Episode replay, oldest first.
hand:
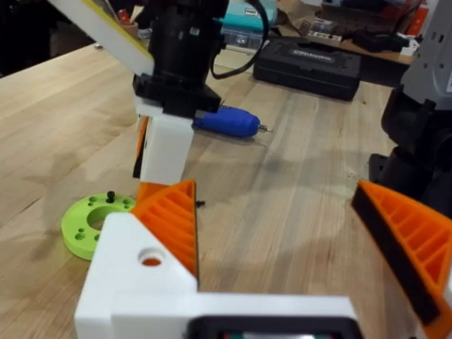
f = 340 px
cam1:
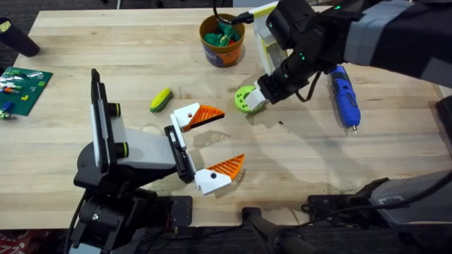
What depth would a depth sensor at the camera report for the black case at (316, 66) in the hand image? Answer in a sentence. As far as I can tell, the black case at (316, 66) in the hand image is 82.7 centimetres from the camera.
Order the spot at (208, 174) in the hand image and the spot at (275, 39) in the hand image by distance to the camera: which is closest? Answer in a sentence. Comparing the spot at (208, 174) in the hand image and the spot at (275, 39) in the hand image, the smaller distance from the camera belongs to the spot at (208, 174) in the hand image.
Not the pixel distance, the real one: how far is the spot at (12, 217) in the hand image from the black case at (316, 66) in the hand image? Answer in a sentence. The black case at (316, 66) in the hand image lies at a distance from the spot at (12, 217) in the hand image of about 70.7 centimetres.
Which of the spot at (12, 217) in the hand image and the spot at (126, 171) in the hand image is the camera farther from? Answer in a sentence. Of the spot at (12, 217) in the hand image and the spot at (126, 171) in the hand image, the one sitting further away is the spot at (126, 171) in the hand image.
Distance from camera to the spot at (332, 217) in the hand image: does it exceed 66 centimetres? No.
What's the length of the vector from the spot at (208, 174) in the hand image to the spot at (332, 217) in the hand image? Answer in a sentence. The estimated distance from the spot at (332, 217) in the hand image to the spot at (208, 174) in the hand image is 17.6 centimetres.
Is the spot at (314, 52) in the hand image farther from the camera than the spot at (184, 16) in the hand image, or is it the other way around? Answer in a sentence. Ranking the spot at (314, 52) in the hand image and the spot at (184, 16) in the hand image by depth, the farther comes out as the spot at (314, 52) in the hand image.
